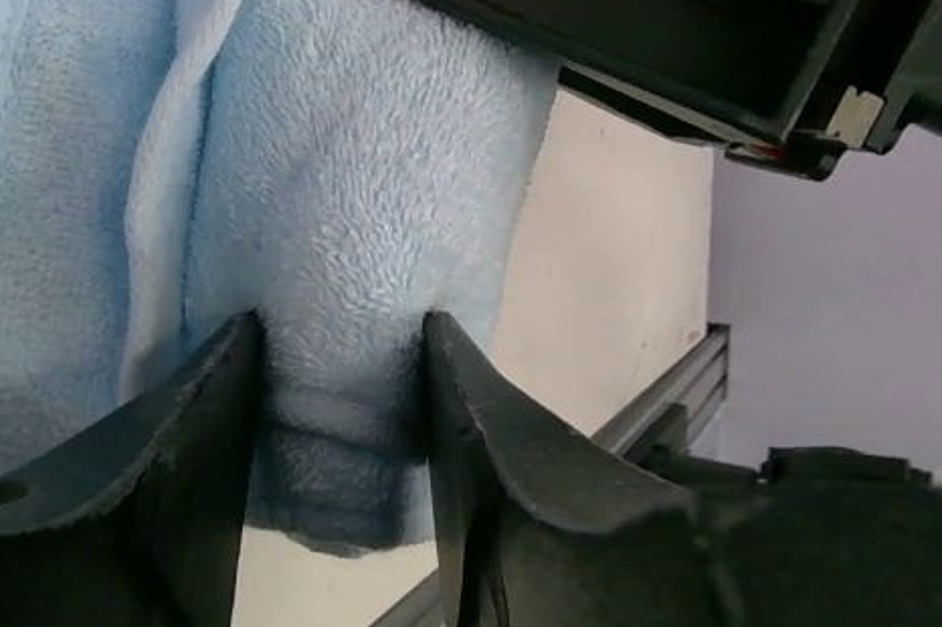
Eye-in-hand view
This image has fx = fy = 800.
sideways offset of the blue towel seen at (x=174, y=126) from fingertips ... 1.0 inches left
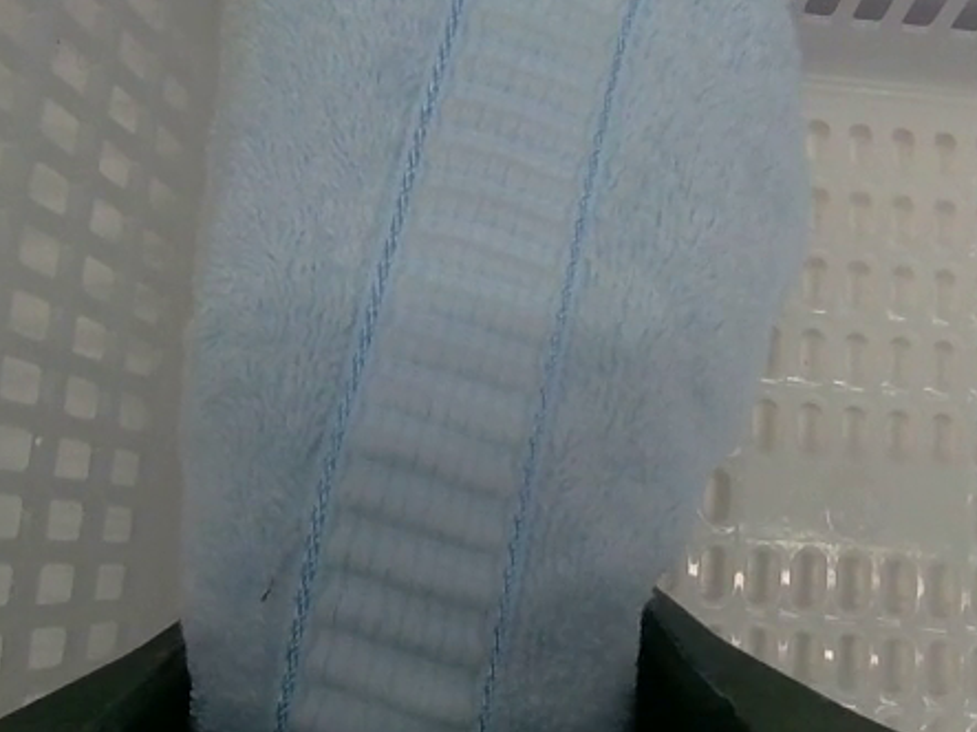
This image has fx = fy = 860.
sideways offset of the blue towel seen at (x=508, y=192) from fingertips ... 0.4 inches right
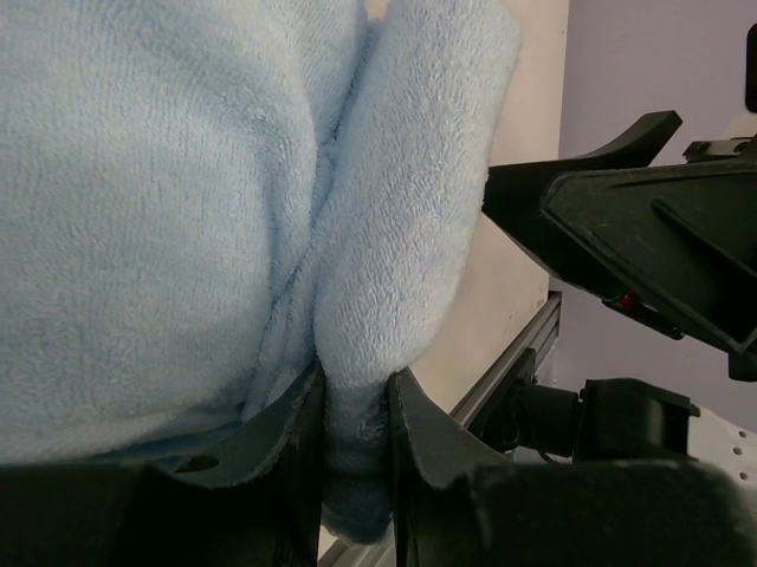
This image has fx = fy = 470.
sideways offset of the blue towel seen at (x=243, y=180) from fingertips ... 1.0 inches left
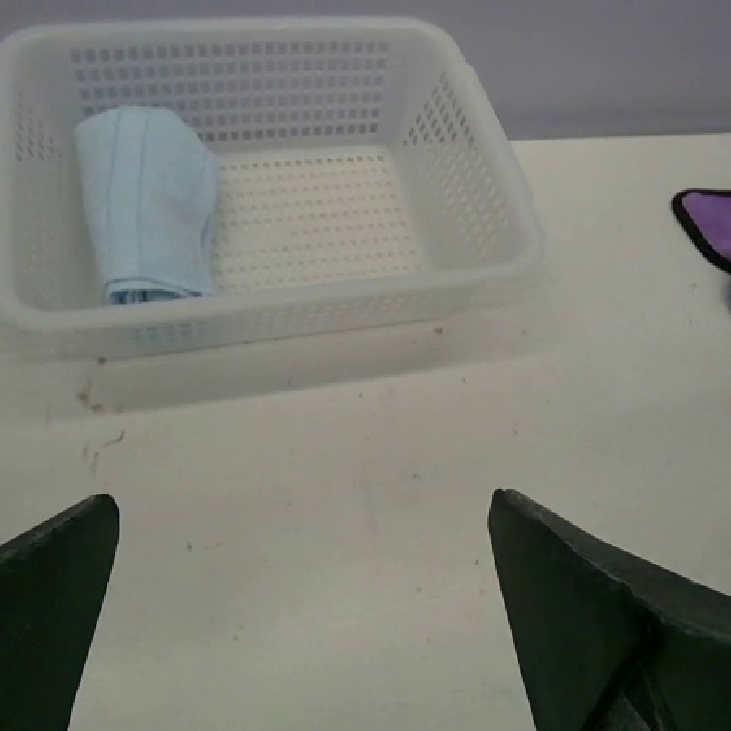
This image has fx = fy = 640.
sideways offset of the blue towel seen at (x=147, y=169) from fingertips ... 4.9 inches left
